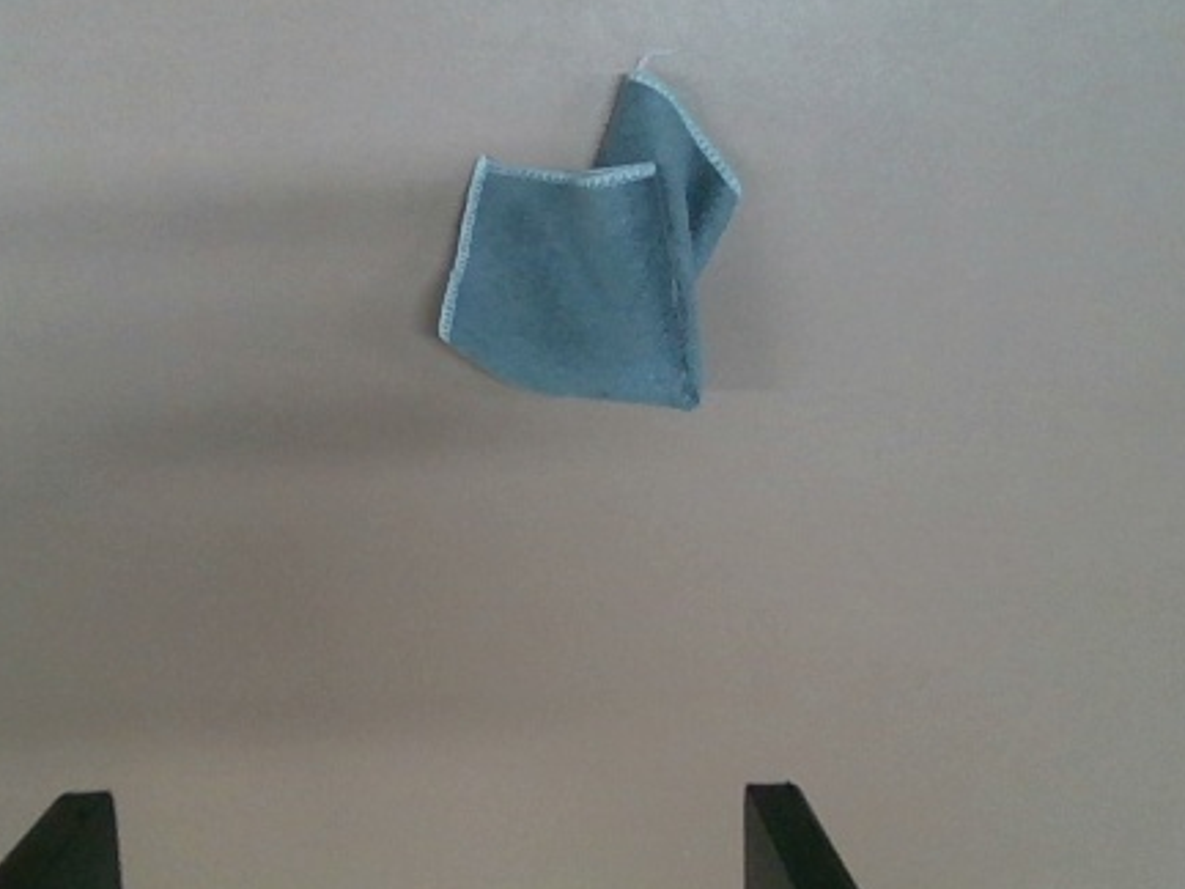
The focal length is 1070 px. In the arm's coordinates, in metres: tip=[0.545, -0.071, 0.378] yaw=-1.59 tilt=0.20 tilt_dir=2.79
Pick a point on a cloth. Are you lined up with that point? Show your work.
Cloth: pixel (571, 286)
Going straight down, the gripper lands at: (525, 315)
Offset right in the image ≈ 0.022 m
Offset up in the image ≈ 0.014 m
Image right, in the arm's axes = (cos(yaw), sin(yaw)) = (cos(-1.59), sin(-1.59)) = (-0.019, -1.000)
Image up, in the arm's axes = (-sin(yaw), cos(yaw)) = (1.000, -0.019)
Move = offset right × image right + offset up × image up = 0.022 × (-0.019, -1.000) + 0.014 × (1.000, -0.019) = (0.014, -0.022) m
Goal = tip + move = (0.545, -0.071) + (0.014, -0.022) = (0.559, -0.093) m
Length of the move = √(0.014² + (-0.022)²) = 0.026 m
Lined up (within 0.02 m)? 0.026 ≥ 0.02, so no
